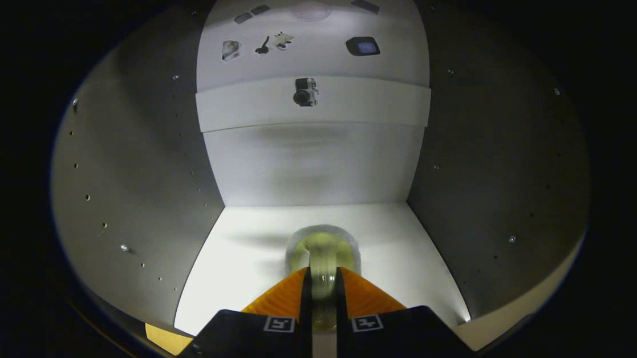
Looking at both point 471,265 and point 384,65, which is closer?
point 471,265

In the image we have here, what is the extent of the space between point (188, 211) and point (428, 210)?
347 mm

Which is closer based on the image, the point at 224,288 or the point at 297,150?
the point at 224,288

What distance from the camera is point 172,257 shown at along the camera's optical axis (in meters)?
0.15

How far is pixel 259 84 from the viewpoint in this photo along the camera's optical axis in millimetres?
210

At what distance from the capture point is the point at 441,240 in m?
0.20

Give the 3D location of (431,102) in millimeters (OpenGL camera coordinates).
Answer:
(161, 131, -213)

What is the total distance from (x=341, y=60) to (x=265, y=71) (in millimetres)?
101

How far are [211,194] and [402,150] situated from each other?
12.56 inches

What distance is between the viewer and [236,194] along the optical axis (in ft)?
1.01

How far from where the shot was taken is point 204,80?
0.20 metres

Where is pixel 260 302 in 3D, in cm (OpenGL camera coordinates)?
(-3.4, -8.0, -8.0)

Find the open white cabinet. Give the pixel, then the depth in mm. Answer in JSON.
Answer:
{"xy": [251, 250], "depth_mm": 228}

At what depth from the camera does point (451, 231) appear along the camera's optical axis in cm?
18.4

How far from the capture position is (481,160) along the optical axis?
0.451ft

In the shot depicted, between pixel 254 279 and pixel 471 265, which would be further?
pixel 254 279

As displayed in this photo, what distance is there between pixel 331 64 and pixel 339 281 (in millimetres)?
269

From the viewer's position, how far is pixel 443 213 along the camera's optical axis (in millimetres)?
206

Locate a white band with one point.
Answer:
(354, 105)
